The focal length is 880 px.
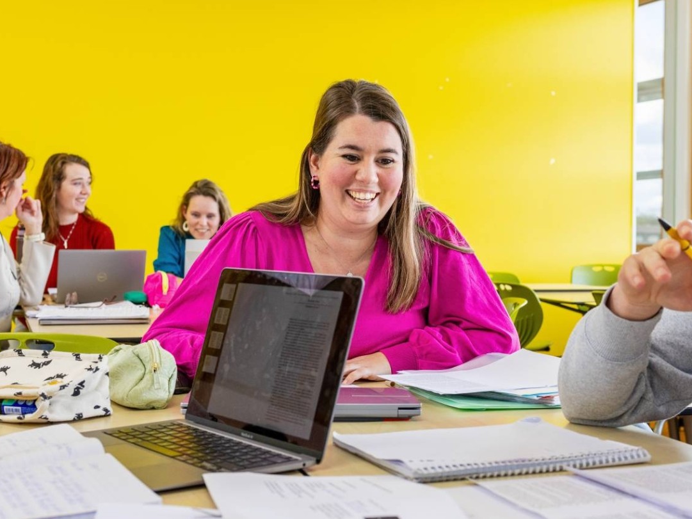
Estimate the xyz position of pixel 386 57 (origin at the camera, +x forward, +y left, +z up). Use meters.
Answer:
(6.62, -0.30, 1.52)

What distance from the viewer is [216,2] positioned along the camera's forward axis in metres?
6.10

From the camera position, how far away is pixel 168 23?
5.98 metres

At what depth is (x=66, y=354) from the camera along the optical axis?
1.55 m

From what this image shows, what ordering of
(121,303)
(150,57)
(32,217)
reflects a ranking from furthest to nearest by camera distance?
(150,57), (32,217), (121,303)

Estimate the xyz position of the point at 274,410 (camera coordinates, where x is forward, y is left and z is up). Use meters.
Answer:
(1.19, 0.10, -0.20)

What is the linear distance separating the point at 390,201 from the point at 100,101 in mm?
4154

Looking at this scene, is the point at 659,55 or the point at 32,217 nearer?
the point at 32,217

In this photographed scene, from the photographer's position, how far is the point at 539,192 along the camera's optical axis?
7064 millimetres

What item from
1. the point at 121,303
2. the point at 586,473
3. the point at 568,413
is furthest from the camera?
the point at 121,303

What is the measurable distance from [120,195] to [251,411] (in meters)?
4.86

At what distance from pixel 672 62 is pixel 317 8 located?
2.84m

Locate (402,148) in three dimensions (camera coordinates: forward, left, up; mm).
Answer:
(2179, -140, 276)

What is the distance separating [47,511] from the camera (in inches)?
36.0

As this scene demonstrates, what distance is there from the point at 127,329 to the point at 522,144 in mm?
4691

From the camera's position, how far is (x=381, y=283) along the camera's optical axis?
210 centimetres

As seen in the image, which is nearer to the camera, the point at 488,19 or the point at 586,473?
the point at 586,473

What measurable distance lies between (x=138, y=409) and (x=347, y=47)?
5.34 meters

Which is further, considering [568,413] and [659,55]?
[659,55]

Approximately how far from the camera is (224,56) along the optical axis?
6.13 metres

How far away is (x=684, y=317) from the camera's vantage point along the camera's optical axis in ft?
4.72

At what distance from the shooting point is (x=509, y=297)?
4.67 metres

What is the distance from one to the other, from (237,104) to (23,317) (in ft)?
9.34
